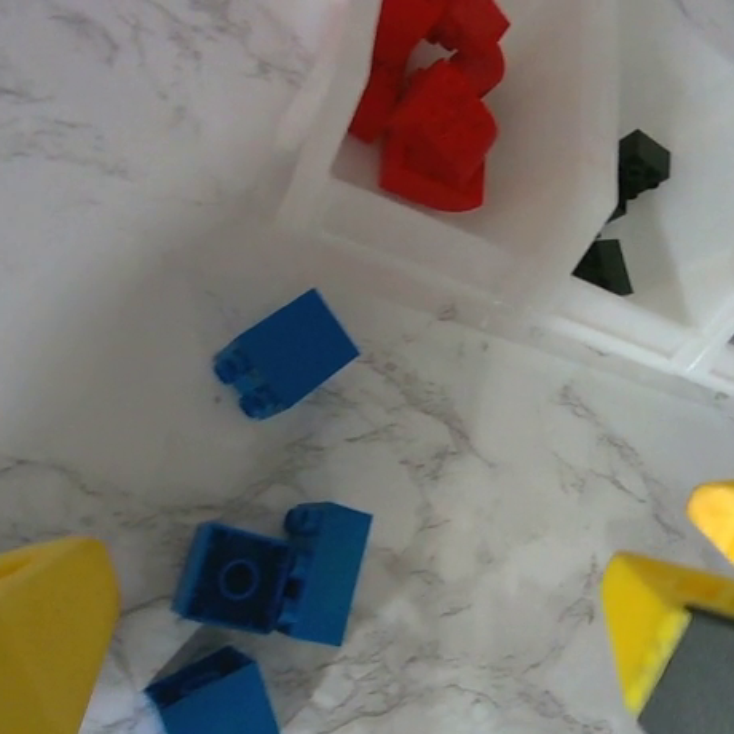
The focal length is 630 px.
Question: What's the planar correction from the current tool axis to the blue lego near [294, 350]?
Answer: left by 5.1 cm; down by 3.1 cm

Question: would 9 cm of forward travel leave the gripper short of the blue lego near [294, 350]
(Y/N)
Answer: Y

